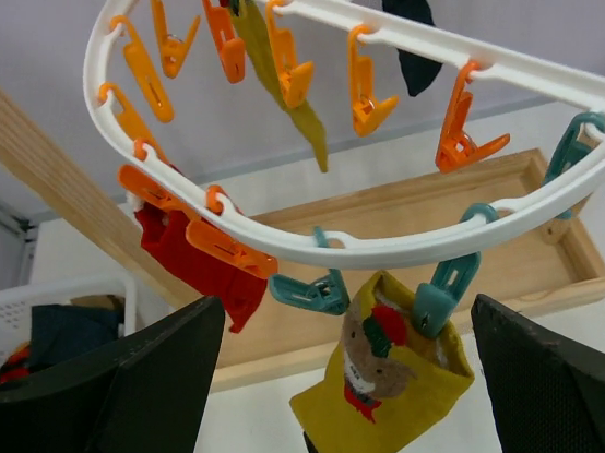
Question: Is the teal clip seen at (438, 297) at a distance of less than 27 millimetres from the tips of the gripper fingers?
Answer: No.

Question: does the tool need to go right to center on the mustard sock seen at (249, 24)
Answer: No.

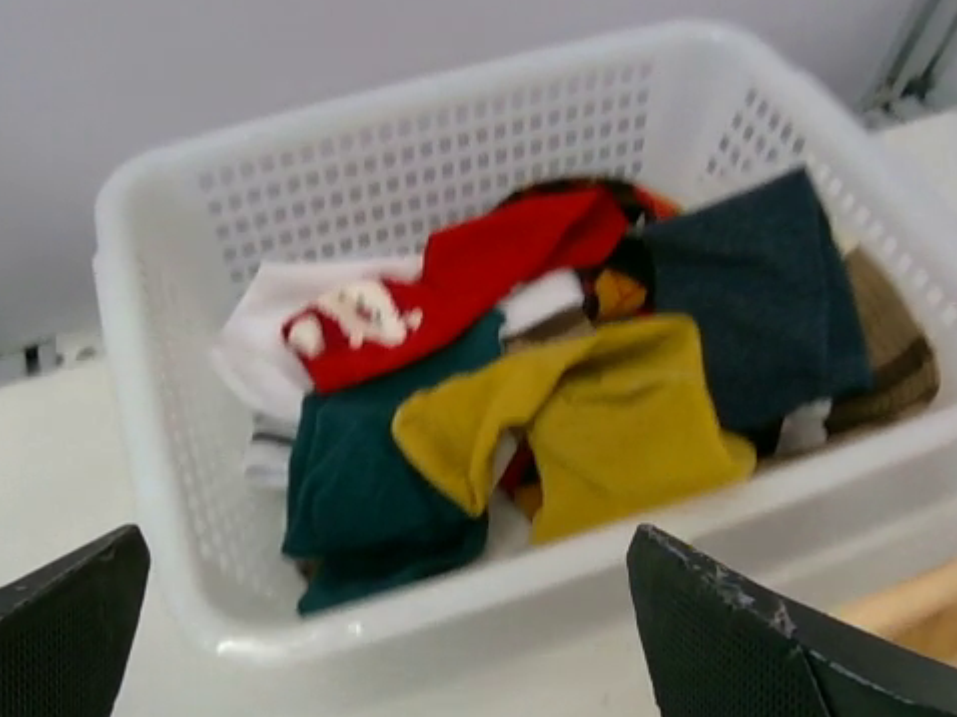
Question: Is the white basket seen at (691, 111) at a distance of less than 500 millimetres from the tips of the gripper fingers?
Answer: Yes.

